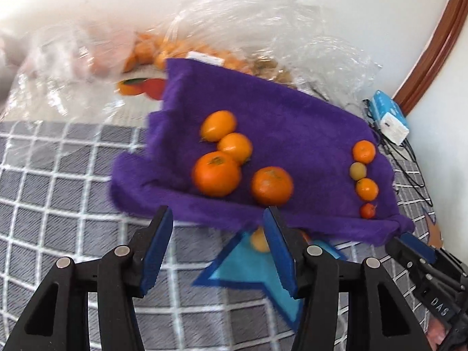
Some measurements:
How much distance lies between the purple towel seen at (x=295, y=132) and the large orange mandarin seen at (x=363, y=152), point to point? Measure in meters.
0.120 m
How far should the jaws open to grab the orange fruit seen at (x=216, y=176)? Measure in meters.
0.041 m
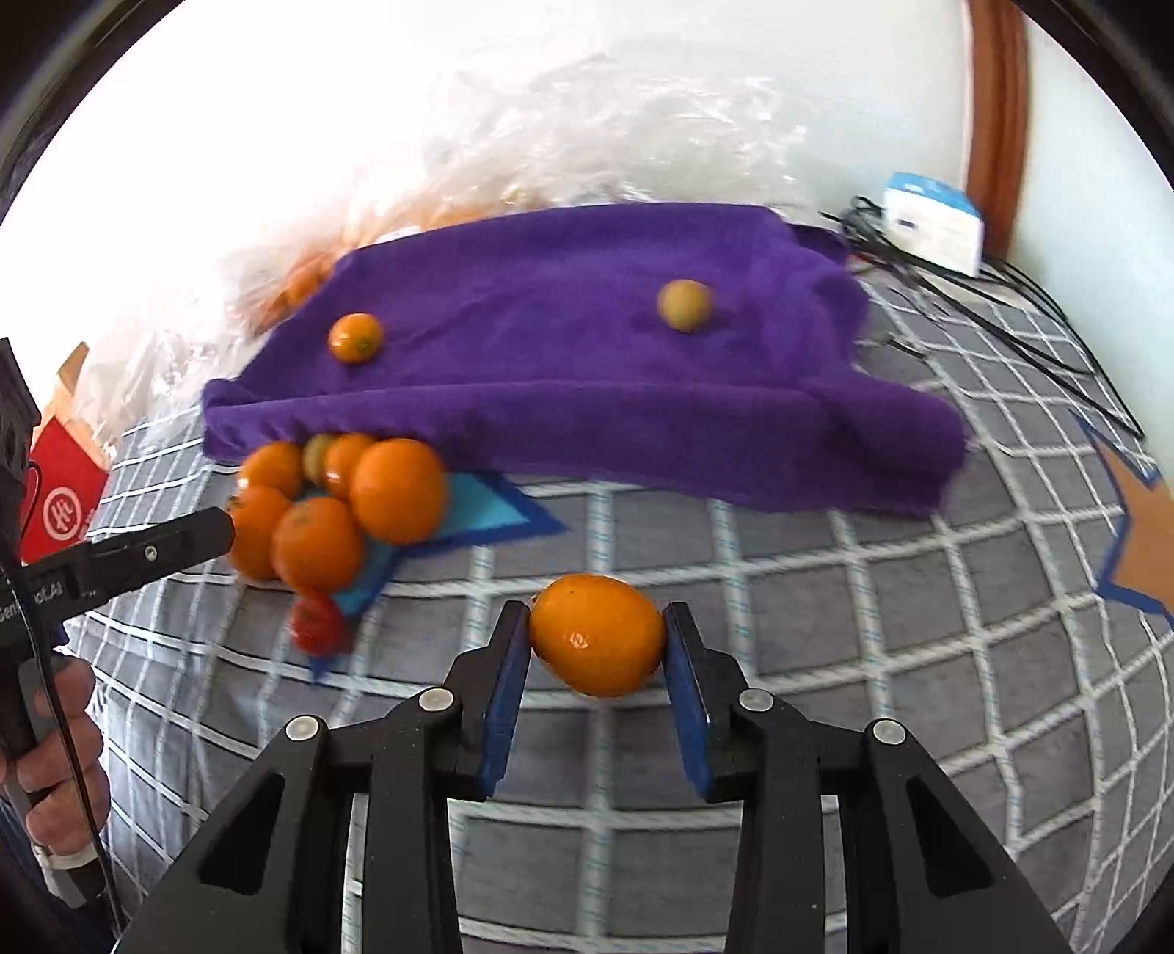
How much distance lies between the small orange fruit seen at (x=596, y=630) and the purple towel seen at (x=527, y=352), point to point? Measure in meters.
0.160 m
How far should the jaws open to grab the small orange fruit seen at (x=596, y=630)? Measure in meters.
0.034 m
